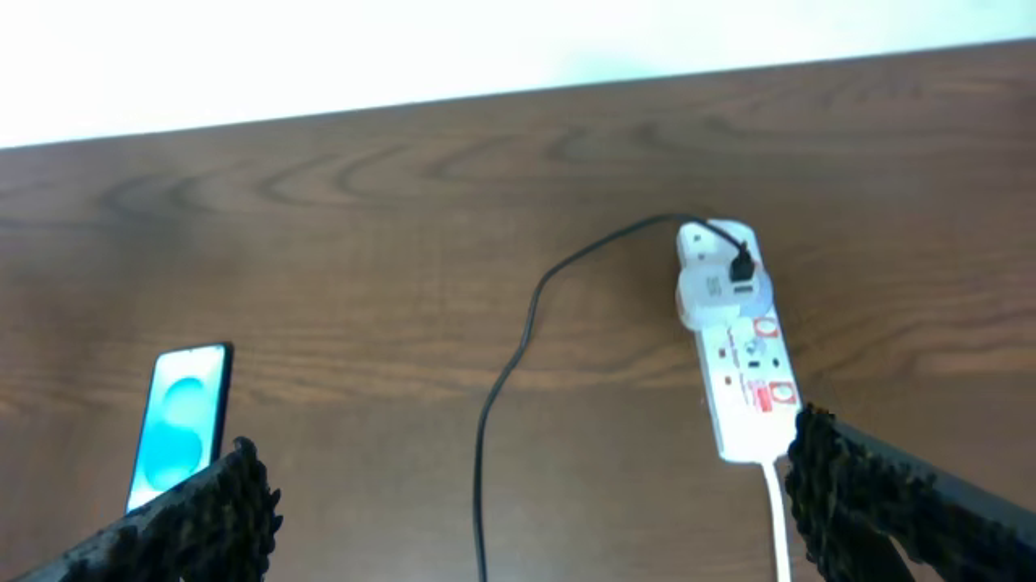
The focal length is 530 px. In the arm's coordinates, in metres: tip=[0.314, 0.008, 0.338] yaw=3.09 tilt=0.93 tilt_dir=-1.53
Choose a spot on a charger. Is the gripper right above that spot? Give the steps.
Charger: pixel (507, 372)
Where the gripper would land: (566, 551)
Offset right in the picture: about -0.045 m
Offset up in the picture: about 0.141 m
Picture right, in the arm's axes = (cos(yaw), sin(yaw)) = (cos(3.09), sin(3.09)) = (-0.999, 0.052)
Picture up, in the arm's axes = (-sin(yaw), cos(yaw)) = (-0.052, -0.999)
Move = offset right * picture right + offset up * picture up = -0.045 * (-0.999, 0.052) + 0.141 * (-0.052, -0.999) = (0.038, -0.143) m
Goal = tip + move = (0.314, 0.008) + (0.038, -0.143) = (0.352, -0.135) m
Length of the move = sqrt(0.038^2 + (-0.143)^2) = 0.148 m
Lined up (within 0.02 m)? 0.148 >= 0.02, so no
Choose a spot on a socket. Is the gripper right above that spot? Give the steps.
Socket: pixel (737, 350)
Where the gripper would land: (566, 551)
Offset right in the picture: about 0.144 m
Offset up in the picture: about 0.146 m
Picture right, in the arm's axes = (cos(yaw), sin(yaw)) = (cos(3.09), sin(3.09)) = (-0.999, 0.052)
Picture up, in the arm's axes = (-sin(yaw), cos(yaw)) = (-0.052, -0.999)
Move = offset right * picture right + offset up * picture up = 0.144 * (-0.999, 0.052) + 0.146 * (-0.052, -0.999) = (-0.151, -0.138) m
Goal = tip + move = (0.314, 0.008) + (-0.151, -0.138) = (0.163, -0.130) m
Length of the move = sqrt((-0.151)^2 + (-0.138)^2) = 0.205 m
Lined up (within 0.02 m)? 0.205 >= 0.02, so no
